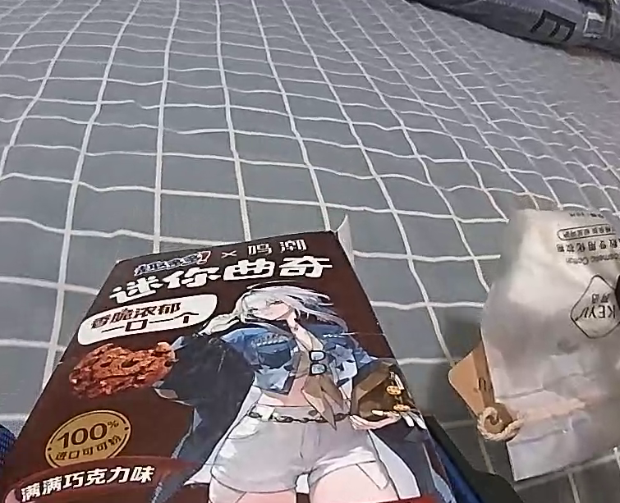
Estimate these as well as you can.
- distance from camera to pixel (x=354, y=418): 95 mm.
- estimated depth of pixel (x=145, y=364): 113 mm.
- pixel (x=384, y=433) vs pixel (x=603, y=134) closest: Pixel (x=384, y=433).
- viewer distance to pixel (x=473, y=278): 308 mm.
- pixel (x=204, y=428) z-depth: 93 mm.
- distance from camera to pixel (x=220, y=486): 78 mm.
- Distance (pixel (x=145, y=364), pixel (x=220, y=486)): 44 mm.
